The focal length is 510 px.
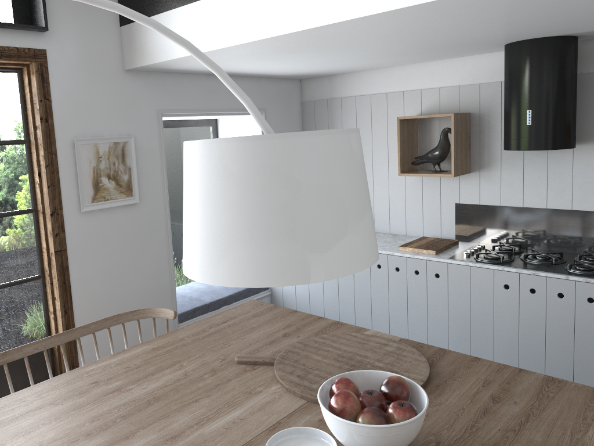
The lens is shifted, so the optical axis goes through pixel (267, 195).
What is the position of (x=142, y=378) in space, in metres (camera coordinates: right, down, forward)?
(-0.49, 0.72, 2.02)

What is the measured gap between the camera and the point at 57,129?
3186mm

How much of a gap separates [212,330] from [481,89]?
8.66 feet

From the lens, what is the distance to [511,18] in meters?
2.42

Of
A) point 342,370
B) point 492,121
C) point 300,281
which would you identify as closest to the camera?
point 300,281

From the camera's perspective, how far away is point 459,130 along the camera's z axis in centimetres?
369

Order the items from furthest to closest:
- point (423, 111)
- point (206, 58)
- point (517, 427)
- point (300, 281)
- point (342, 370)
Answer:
1. point (423, 111)
2. point (342, 370)
3. point (517, 427)
4. point (206, 58)
5. point (300, 281)

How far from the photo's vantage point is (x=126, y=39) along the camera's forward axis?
343 centimetres

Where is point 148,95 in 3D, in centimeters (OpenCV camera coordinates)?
(-85, -71, 365)

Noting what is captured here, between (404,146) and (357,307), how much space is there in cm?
131

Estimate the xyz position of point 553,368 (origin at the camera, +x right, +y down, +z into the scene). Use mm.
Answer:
(1739, 1050, 3115)

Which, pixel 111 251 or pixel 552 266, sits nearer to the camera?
pixel 552 266

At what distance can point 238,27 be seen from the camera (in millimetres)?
2711

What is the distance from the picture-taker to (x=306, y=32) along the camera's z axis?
98.4 inches

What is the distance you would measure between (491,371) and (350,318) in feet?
7.32

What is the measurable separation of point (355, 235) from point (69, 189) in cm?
265

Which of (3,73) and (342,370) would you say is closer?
(342,370)

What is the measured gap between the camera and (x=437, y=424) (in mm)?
1604

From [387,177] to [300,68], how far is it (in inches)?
47.0

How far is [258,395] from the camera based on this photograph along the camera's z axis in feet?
6.05

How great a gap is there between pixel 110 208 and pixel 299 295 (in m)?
1.84

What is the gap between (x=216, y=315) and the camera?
8.77 feet

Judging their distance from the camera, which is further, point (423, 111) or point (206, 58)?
point (423, 111)
